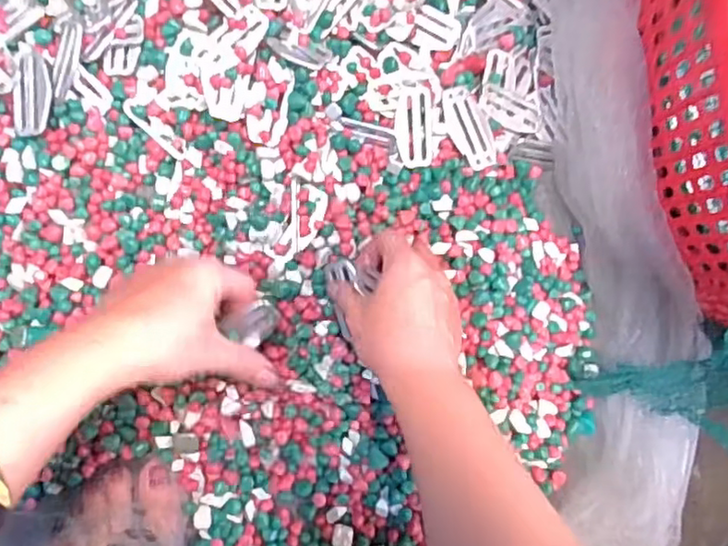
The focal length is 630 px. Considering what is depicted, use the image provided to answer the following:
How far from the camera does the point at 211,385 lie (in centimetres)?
43.8

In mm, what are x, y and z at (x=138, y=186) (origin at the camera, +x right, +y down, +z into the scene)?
(-169, -65, 466)

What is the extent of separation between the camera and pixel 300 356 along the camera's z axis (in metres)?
0.460

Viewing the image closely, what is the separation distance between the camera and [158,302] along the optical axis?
0.350 m

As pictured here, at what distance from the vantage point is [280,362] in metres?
0.455

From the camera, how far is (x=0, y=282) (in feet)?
1.439

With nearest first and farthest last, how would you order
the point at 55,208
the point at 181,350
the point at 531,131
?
the point at 181,350 → the point at 55,208 → the point at 531,131

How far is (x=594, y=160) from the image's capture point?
0.495 metres

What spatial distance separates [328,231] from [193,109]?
0.133 meters

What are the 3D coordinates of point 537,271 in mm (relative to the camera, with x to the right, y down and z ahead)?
(139, -1, 505)

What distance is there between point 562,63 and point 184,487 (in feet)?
1.373

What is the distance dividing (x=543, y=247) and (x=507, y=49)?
0.164m

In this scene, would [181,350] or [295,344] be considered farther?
[295,344]

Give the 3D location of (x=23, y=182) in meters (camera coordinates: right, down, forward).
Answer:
(-0.246, -0.066, 0.447)

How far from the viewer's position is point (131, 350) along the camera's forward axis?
0.328 meters

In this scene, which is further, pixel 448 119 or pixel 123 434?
pixel 448 119

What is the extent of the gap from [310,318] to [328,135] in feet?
0.450

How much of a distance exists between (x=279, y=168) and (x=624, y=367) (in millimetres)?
312

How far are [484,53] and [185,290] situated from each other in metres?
0.309

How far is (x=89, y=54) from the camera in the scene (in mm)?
448

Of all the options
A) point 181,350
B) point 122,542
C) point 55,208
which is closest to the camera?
point 181,350

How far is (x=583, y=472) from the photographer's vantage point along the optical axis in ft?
1.629

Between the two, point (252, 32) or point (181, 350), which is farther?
point (252, 32)
